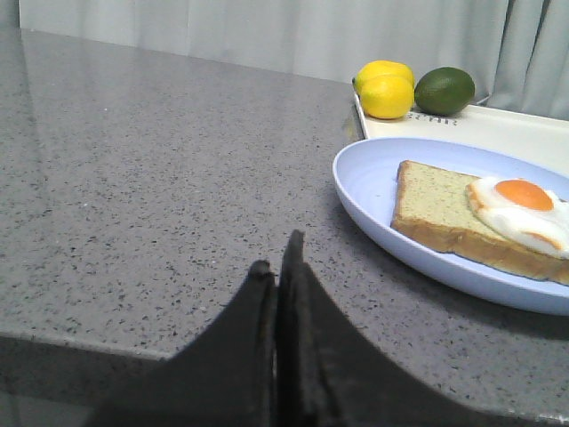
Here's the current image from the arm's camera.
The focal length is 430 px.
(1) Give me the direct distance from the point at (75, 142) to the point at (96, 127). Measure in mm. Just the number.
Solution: 42
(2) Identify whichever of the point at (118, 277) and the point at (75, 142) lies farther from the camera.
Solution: point at (75, 142)
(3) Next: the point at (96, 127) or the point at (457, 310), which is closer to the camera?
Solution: point at (457, 310)
